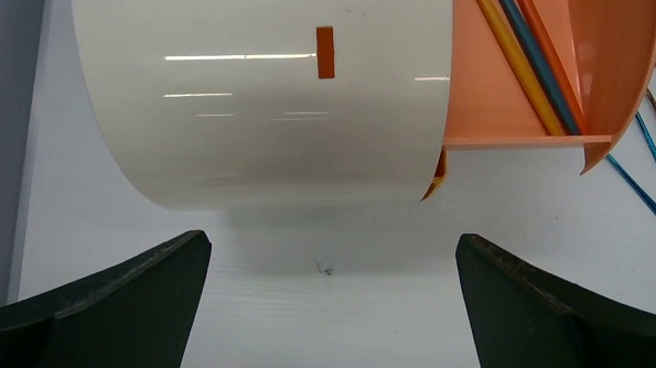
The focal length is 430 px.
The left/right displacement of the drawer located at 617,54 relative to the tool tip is 14.9 cm right.
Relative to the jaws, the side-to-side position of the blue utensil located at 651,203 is 31.2 cm right.
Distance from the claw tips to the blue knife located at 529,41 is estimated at 18.8 cm.
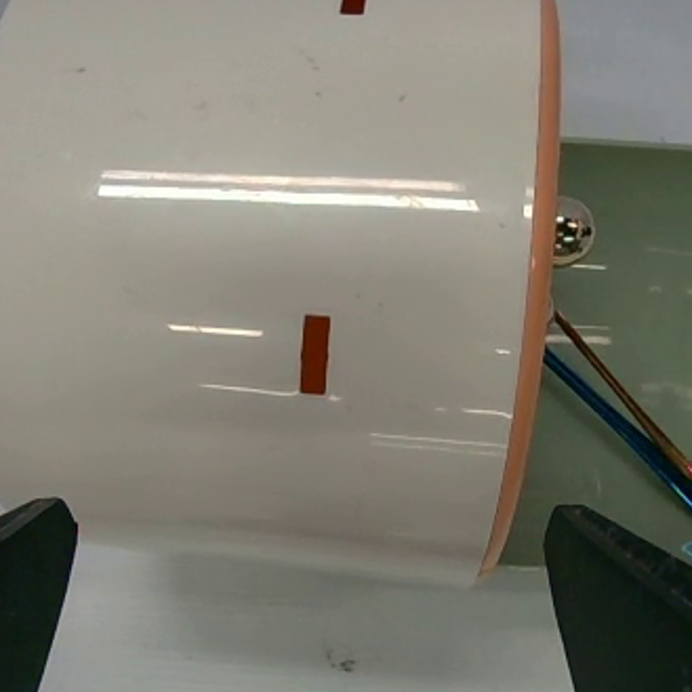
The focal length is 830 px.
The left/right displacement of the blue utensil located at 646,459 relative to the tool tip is 16.8 cm right.
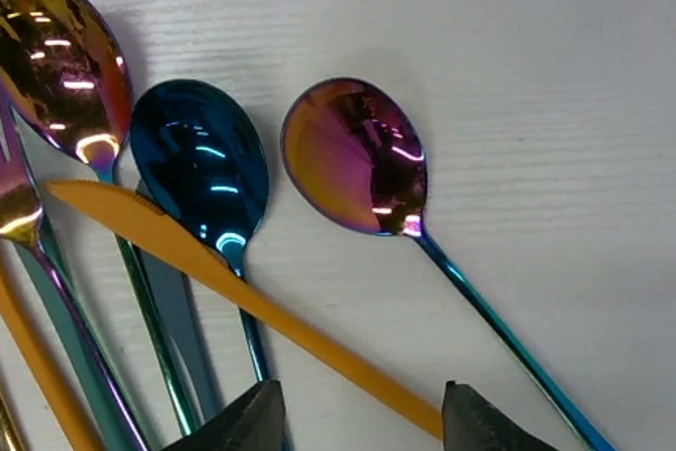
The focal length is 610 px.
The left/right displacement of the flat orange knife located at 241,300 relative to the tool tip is 4.0 cm left.
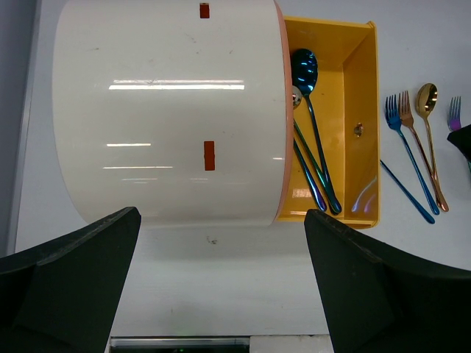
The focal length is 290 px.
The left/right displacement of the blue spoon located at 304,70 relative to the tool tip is 9.1 cm right.
